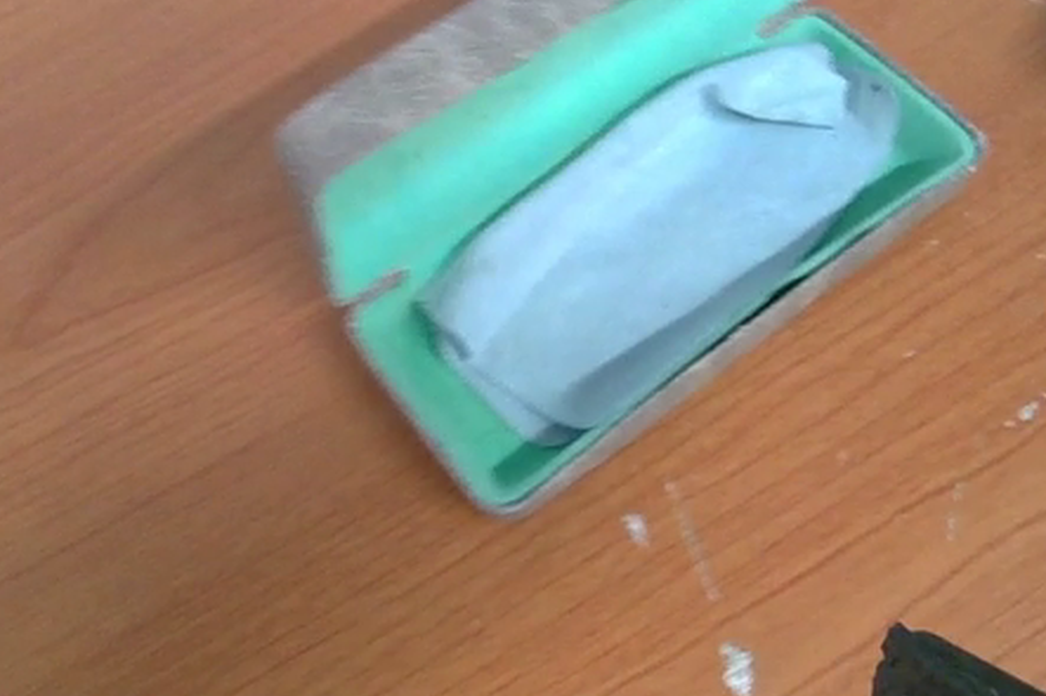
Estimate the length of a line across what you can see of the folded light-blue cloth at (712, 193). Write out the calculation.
True span ≈ 13.5 cm
Edges: (475, 383), (866, 70)
Span in pixels = sqrt((866 - 475)^2 + (383 - 70)^2) = 501 px
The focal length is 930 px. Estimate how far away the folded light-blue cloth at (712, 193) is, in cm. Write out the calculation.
Depth = focal length * true span / span in pixels = 930 * 13.5 / 501 = 25.1 cm
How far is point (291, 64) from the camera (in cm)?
28.4
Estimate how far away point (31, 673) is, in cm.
21.9
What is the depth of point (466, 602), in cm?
21.7
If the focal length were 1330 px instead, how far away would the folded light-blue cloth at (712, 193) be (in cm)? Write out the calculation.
Depth = focal length * true span / span in pixels = 1330 * 13.5 / 501 = 35.8 cm
